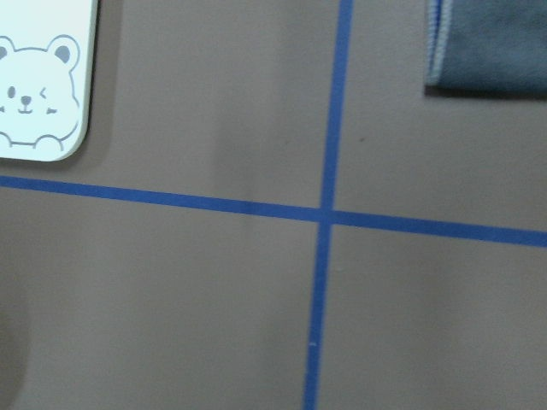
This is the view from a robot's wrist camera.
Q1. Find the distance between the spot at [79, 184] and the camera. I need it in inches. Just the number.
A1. 13.4

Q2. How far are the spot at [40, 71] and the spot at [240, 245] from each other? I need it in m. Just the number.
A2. 0.240

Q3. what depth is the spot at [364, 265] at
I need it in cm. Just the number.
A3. 27.7

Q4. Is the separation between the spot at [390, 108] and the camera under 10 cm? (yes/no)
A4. No.

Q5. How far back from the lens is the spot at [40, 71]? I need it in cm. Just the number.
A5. 35.0

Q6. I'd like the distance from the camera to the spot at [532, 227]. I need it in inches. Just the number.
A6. 9.9

